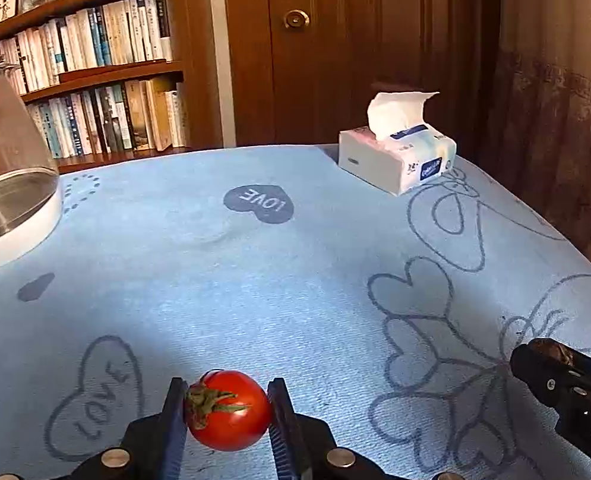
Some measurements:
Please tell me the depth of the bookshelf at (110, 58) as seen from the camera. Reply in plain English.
Along the camera's viewing axis, the bookshelf at (110, 58) is 33.6 inches out.
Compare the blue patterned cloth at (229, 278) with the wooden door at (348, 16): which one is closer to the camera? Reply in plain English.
Weighing the blue patterned cloth at (229, 278) against the wooden door at (348, 16) for camera distance, the nearer is the blue patterned cloth.
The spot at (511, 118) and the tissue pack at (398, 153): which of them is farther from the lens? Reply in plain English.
In terms of distance to the camera, between the spot at (511, 118) and the tissue pack at (398, 153) the larger belongs to the spot at (511, 118).
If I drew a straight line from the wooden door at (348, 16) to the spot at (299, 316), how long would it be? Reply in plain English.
The distance separating the wooden door at (348, 16) and the spot at (299, 316) is roughly 40.4 inches.
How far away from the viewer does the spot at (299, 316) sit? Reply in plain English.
In camera coordinates, the spot at (299, 316) has a depth of 9.0 inches.
